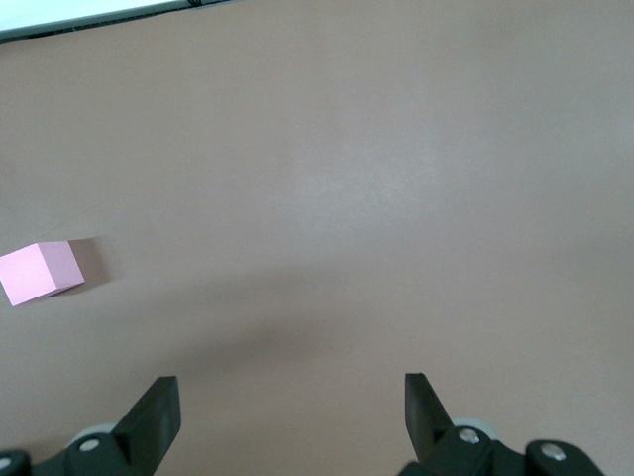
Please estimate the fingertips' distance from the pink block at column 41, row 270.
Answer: approx 17.7 inches
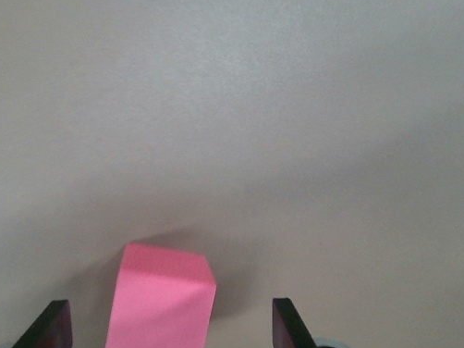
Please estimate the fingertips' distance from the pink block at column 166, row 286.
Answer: approx 2.1 inches
